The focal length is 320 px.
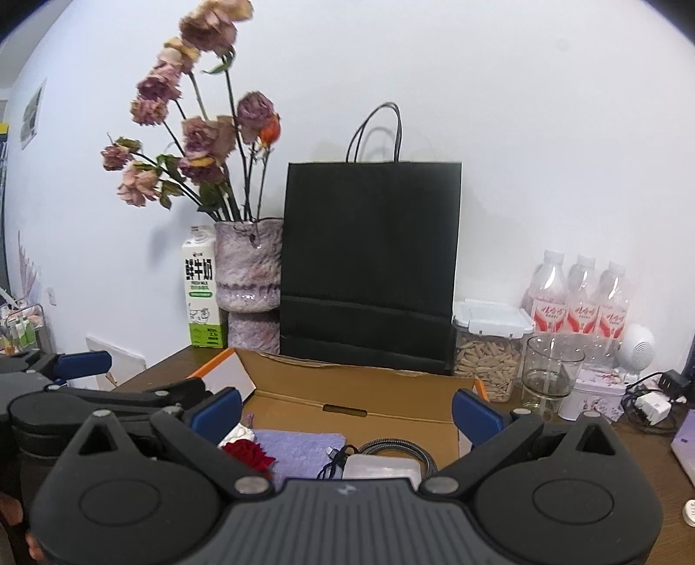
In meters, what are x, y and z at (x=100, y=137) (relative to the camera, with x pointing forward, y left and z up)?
(0.690, 0.804, 0.570)

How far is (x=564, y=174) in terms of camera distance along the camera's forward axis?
404mm

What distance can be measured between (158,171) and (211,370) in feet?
1.113

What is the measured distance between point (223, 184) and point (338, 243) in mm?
196

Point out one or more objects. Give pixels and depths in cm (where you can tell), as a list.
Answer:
- purple cloth (296,443): 34.3 cm
- white flat case (382,467): 24.5 cm
- charger (654,404)
- lidded jar (489,348): 41.7 cm
- braided cable (400,446)
- red fabric flower (250,452): 28.8 cm

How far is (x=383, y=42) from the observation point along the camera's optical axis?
42.1 centimetres

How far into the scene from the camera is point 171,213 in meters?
0.667

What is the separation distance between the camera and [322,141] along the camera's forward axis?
515 mm

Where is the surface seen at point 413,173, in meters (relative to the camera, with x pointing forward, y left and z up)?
(0.388, -0.084, 0.183)

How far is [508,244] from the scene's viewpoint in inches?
18.61

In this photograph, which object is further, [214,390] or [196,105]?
[196,105]

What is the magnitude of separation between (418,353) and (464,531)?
414mm

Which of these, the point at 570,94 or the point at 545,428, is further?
the point at 570,94

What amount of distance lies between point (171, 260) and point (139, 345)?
0.345 meters

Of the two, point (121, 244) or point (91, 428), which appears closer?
point (91, 428)

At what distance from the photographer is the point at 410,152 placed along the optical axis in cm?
47.9

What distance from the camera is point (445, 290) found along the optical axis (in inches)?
16.00

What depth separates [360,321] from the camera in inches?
18.39
